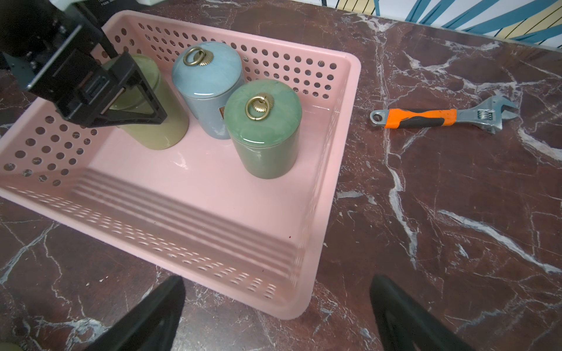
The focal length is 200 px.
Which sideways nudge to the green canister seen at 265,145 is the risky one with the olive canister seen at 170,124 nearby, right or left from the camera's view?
left
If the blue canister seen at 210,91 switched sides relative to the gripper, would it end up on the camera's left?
no
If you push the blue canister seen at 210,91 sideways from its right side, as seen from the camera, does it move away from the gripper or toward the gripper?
away from the gripper
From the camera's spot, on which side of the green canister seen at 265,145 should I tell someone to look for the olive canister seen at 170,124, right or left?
left
